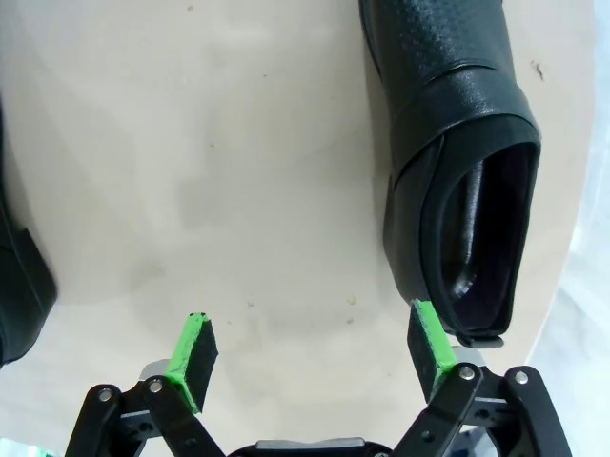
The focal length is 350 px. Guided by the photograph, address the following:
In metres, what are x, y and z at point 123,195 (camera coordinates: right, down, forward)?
(-0.121, -0.028, 0.207)

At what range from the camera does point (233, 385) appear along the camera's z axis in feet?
0.989

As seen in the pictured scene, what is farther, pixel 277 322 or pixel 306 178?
pixel 277 322

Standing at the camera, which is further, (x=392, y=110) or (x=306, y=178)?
(x=306, y=178)

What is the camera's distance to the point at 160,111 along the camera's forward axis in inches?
7.31

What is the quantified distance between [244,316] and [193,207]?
97 mm

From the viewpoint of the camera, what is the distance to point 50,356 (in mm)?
273

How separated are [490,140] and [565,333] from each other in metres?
1.570

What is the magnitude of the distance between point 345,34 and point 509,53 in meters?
0.094

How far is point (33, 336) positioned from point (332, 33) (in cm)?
30.0

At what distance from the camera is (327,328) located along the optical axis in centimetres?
27.5

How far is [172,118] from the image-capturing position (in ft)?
0.619

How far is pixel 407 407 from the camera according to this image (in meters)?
0.348

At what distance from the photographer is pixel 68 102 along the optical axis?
0.568ft

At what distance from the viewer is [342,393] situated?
0.321 meters

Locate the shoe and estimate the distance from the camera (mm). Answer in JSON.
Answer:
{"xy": [449, 114], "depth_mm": 121}

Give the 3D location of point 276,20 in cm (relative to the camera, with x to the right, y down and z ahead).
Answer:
(-1.6, -12.3, 16.8)
